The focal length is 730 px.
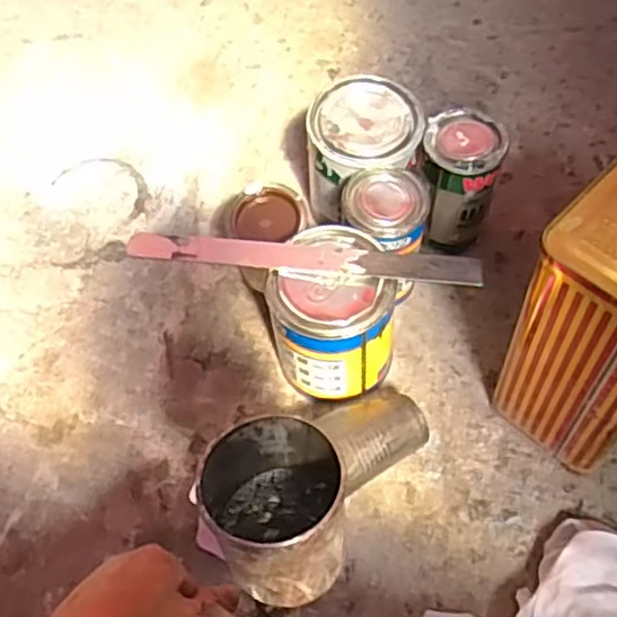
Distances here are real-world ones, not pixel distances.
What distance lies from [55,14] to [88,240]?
35.4 centimetres

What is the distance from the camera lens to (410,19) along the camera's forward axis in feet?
2.902

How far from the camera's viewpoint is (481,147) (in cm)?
63.7

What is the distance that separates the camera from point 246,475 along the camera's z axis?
0.450m

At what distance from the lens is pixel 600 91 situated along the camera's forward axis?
2.669 feet

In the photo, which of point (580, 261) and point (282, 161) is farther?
point (282, 161)

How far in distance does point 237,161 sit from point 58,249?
0.710 feet

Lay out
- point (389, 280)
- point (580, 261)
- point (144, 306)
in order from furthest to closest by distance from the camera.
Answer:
1. point (144, 306)
2. point (389, 280)
3. point (580, 261)

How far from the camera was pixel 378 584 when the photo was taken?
590 mm

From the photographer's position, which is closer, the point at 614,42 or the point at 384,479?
the point at 384,479

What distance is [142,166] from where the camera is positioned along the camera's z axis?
2.671 feet

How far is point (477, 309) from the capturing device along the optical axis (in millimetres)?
708

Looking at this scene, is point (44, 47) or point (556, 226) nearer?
point (556, 226)

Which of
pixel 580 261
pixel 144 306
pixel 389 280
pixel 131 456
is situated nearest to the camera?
pixel 580 261

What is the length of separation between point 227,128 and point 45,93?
0.228 m

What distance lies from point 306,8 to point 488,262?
0.412 meters

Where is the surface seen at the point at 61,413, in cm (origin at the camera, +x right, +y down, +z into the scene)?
(-23.2, 9.8, 68.0)

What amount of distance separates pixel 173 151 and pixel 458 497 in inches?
19.06

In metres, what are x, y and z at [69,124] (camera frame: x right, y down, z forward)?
(-0.278, -0.213, 0.836)

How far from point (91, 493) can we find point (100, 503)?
0.50 inches

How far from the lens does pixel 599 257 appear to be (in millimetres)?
434

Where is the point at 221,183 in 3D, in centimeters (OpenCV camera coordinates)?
(-9.6, -13.9, 80.3)

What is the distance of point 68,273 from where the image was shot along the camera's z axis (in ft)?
2.462
